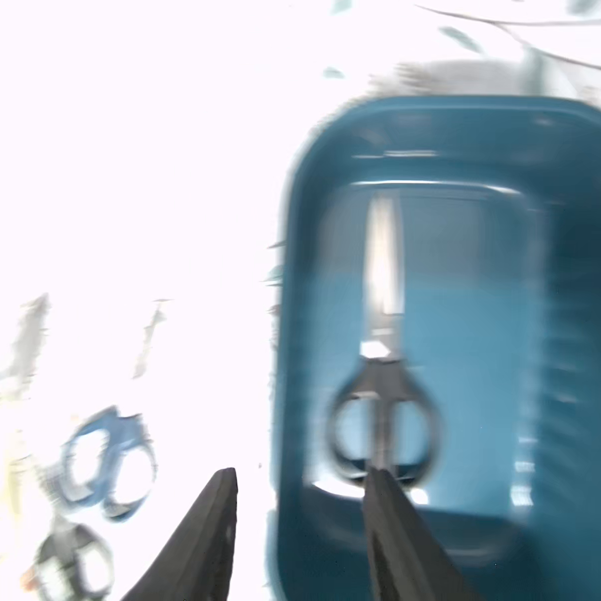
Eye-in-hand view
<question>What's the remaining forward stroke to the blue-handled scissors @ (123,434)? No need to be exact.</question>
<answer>around 11 centimeters</answer>
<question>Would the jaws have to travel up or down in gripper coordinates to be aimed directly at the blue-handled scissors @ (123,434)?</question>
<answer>down</answer>
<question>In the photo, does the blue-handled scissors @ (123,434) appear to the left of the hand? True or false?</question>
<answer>true</answer>
